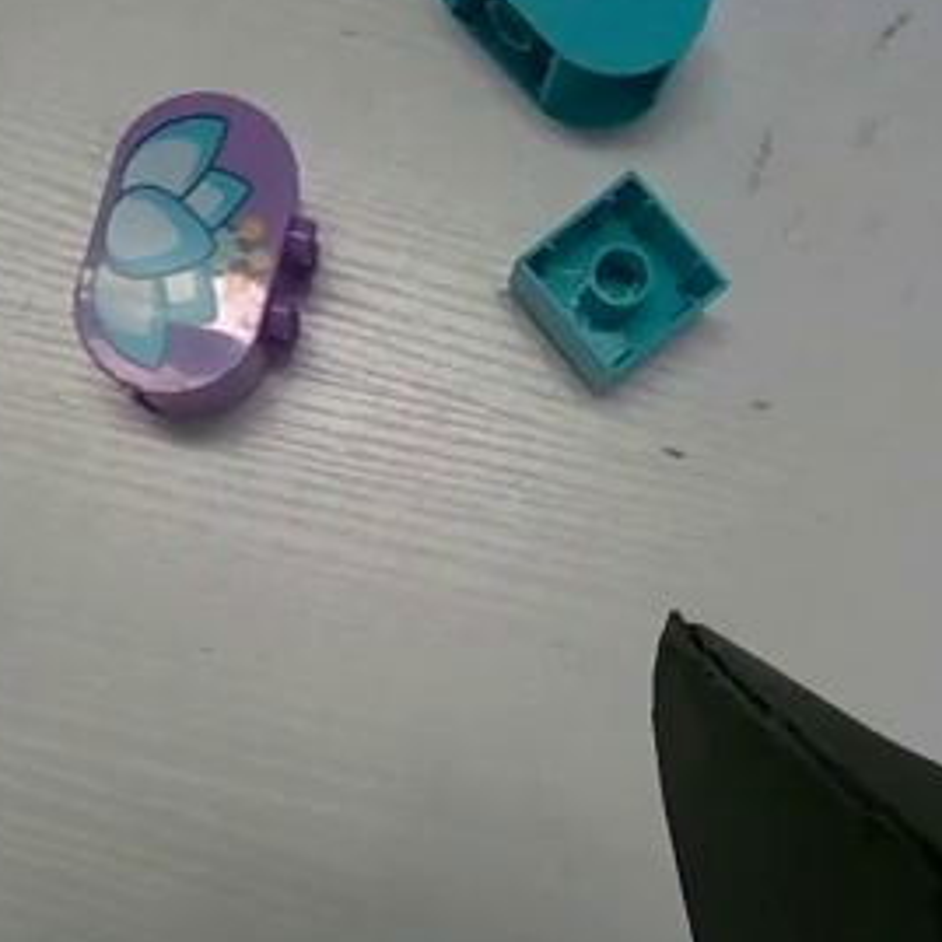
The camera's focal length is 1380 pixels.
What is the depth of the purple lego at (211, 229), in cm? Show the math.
Actual span: about 6.5 cm
Endpoints: (157, 407), (250, 102)
Span in pixels = sqrt((250 - 157)^2 + (407 - 102)^2) = 319 px
Distance from the camera = focal length * actual span / span in pixels = 1380 * 6.5 / 319 = 28.1 cm
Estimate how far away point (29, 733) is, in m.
0.298
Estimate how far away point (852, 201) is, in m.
0.305
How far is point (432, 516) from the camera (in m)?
0.301
